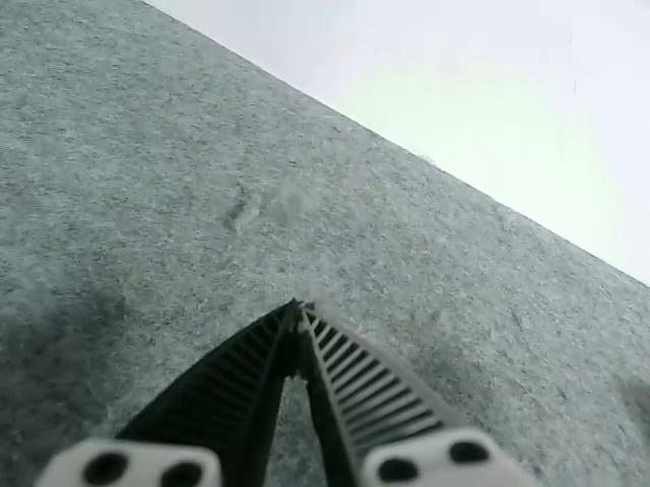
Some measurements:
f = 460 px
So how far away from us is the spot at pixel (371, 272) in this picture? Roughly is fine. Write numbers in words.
Thirty centimetres.
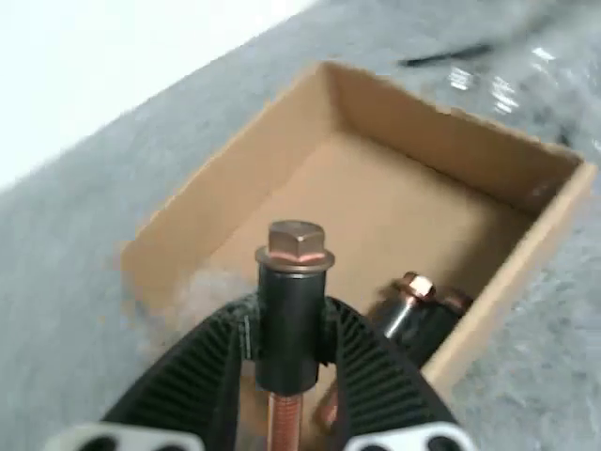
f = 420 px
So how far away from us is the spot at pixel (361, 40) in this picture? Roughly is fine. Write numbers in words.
Thirty-two centimetres.
